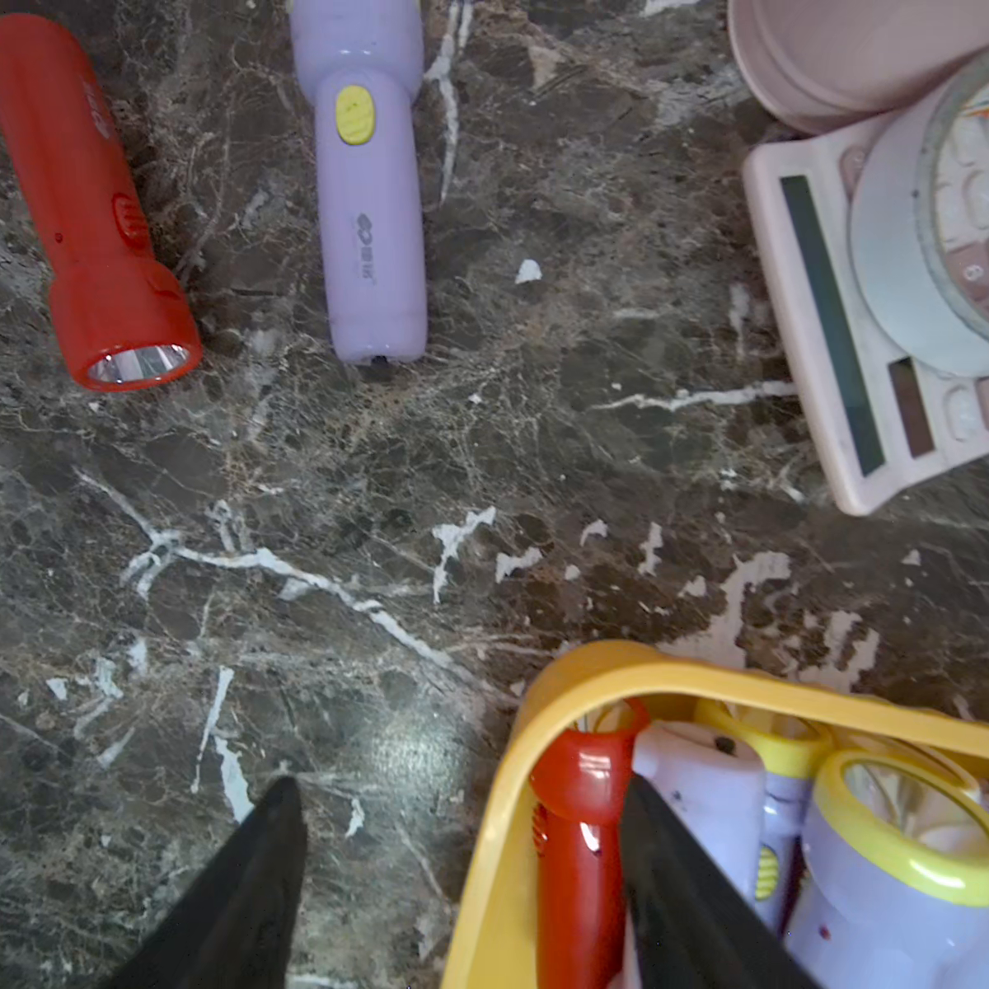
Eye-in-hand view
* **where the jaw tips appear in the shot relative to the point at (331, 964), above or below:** above
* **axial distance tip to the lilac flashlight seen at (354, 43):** 15.9 centimeters
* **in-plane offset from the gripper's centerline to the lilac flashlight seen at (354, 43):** left by 3.5 centimeters and up by 12.8 centimeters
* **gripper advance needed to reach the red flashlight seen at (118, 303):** 13.5 centimeters
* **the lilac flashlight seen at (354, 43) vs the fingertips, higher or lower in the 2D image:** higher
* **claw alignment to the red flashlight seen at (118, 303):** left by 11.8 centimeters and up by 5.6 centimeters
